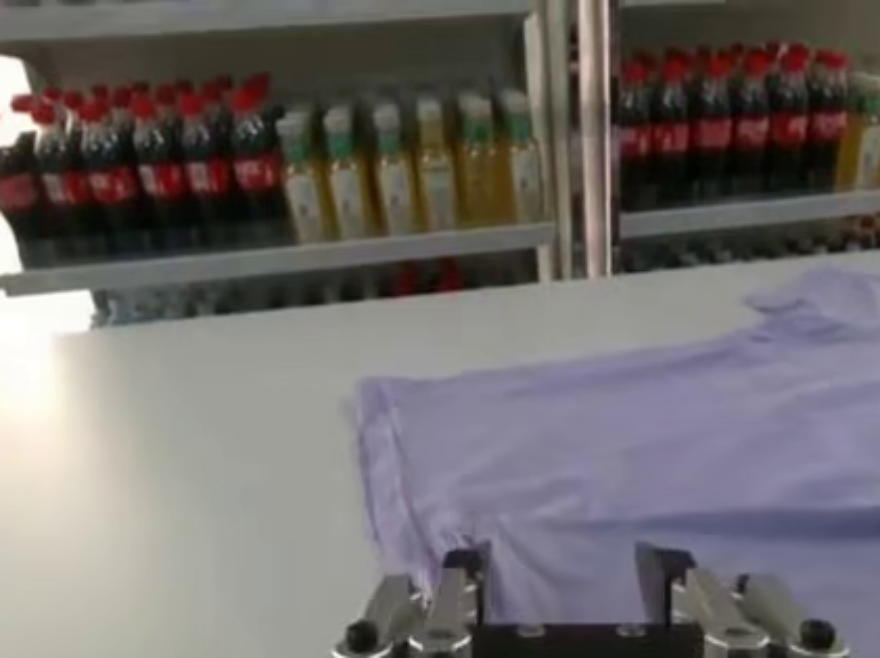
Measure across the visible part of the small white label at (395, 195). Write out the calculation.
Physical size ≈ 11.5 cm
Edge pixels: (392, 163), (400, 235)
Size in pixels = √((400 - 392)² + (235 - 163)²) = 72 px
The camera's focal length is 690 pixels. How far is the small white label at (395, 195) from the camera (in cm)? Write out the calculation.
Depth = focal length × physical size / size in pixels = 690 × 11.5 / 72 = 110.2 cm
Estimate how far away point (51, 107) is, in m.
1.04
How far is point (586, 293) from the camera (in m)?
0.64
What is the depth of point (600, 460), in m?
0.40
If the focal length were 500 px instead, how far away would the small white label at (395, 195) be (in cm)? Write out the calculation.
Depth = focal length × physical size / size in pixels = 500 × 11.5 / 72 = 79.9 cm
